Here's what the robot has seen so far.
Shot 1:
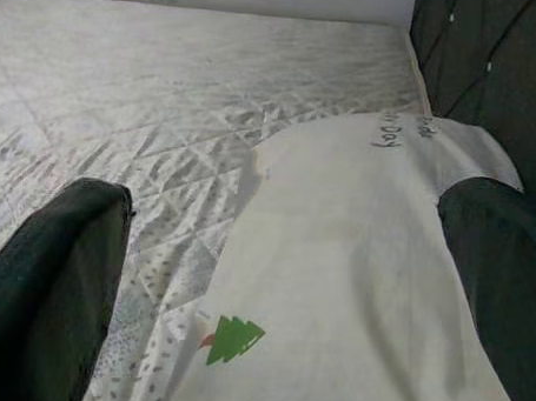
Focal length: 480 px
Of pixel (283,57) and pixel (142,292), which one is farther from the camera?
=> Pixel (283,57).
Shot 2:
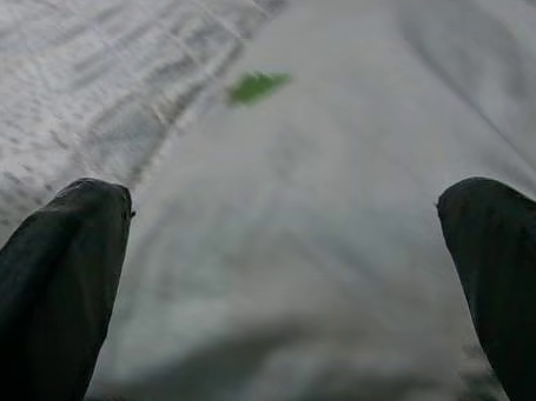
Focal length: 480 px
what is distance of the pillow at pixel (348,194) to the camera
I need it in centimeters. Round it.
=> 22 cm.
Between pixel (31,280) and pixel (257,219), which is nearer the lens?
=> Pixel (31,280).
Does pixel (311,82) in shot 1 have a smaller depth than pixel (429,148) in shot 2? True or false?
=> False.
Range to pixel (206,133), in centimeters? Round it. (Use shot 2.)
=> 29 cm.
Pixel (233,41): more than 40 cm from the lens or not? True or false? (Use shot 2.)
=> True.
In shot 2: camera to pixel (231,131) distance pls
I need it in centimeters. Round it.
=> 28 cm.
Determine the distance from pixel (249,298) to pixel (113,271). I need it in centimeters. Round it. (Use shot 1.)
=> 31 cm.
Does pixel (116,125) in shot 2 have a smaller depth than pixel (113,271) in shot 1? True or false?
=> False.
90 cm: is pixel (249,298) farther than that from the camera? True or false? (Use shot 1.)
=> False.
